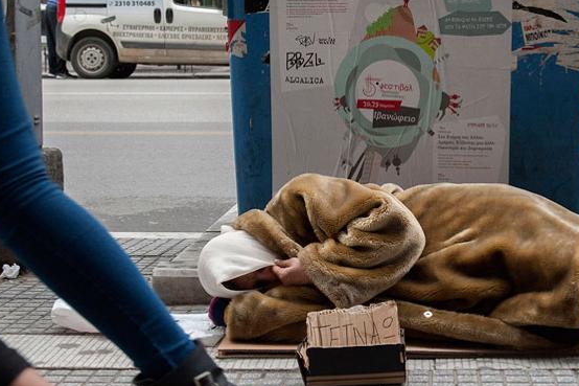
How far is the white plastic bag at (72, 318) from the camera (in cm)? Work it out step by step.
Opposite edges: (54, 301), (98, 333)
Real size ≈ 17.8 cm
Apparent size = √((98 − 54)² + (333 − 301)²) = 54 px
Focal length ≈ 1270 px
Distance from the camera = focal length × real size / apparent size = 1270 × 17.8 / 54 = 418.6 cm
